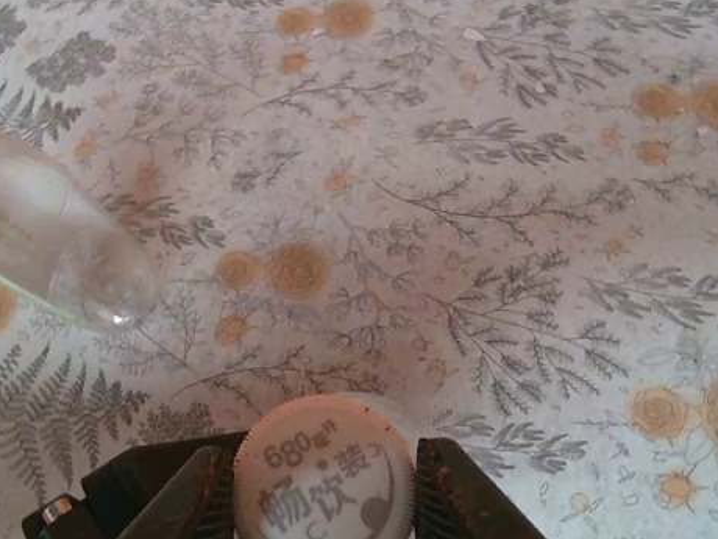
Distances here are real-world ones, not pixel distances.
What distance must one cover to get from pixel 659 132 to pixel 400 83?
0.170m

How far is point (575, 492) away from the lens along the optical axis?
328mm

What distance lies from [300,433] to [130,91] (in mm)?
427

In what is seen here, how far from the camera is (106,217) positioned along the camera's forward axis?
337 millimetres

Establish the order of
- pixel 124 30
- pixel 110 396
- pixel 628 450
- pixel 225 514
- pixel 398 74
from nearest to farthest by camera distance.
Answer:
pixel 225 514 → pixel 628 450 → pixel 110 396 → pixel 398 74 → pixel 124 30

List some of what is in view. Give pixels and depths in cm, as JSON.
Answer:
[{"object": "floral cloth", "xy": [512, 174], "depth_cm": 39.8}]

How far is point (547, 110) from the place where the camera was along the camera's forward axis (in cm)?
41.3

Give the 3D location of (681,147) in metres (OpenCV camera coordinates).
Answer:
(0.201, -0.076, 0.394)

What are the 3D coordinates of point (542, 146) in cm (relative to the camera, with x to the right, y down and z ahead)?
(11.8, -8.0, 40.4)

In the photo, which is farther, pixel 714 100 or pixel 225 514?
pixel 714 100

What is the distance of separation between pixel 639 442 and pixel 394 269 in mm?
165

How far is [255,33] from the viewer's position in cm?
46.0

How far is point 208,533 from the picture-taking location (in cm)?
7.4

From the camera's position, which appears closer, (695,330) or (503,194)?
(695,330)

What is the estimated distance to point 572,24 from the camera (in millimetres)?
436

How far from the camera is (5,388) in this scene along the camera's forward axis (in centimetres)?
37.5

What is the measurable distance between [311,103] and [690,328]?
0.912 feet

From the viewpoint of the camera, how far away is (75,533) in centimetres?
10.8
